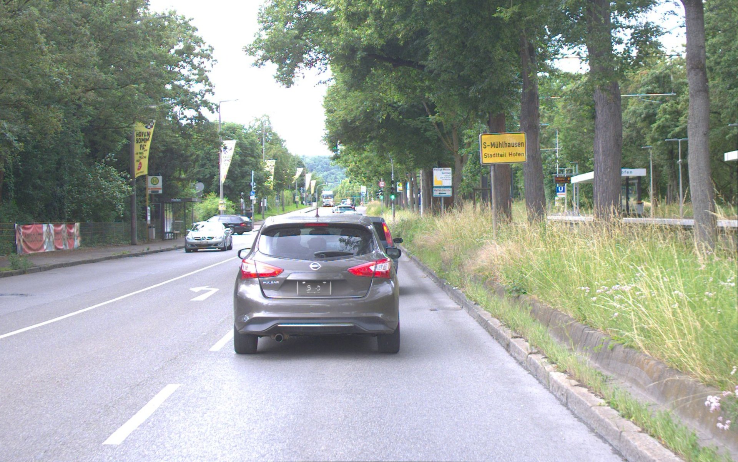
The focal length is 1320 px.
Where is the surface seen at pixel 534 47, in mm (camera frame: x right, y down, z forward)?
(3961, -4201, 31160)

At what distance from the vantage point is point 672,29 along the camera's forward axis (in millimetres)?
21368

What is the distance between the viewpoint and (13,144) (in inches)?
1653

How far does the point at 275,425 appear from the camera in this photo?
369 inches

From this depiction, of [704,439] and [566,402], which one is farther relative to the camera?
[566,402]

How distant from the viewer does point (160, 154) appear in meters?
64.3

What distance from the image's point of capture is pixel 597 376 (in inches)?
403

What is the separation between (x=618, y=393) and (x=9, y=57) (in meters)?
31.0

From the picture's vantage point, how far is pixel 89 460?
8082 mm

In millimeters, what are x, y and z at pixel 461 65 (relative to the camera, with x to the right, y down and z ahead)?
(2558, -4333, 35720)

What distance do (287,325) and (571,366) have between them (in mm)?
3153

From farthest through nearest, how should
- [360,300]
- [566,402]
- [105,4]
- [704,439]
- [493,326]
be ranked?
1. [105,4]
2. [493,326]
3. [360,300]
4. [566,402]
5. [704,439]

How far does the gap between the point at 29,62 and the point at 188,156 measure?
40271 millimetres

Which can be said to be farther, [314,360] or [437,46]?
[437,46]

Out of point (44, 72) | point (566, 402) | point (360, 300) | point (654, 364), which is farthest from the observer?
point (44, 72)

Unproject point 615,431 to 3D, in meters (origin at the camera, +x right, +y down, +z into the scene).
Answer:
(1.63, 1.33, 8.66)

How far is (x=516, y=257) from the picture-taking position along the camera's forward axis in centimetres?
2011

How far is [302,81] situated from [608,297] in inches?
1042

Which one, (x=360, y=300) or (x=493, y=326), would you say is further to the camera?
(x=493, y=326)

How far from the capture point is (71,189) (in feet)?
167

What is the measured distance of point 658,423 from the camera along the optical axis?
8152mm

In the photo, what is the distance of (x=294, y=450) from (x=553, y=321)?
701 centimetres

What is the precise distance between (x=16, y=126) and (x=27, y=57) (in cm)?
332
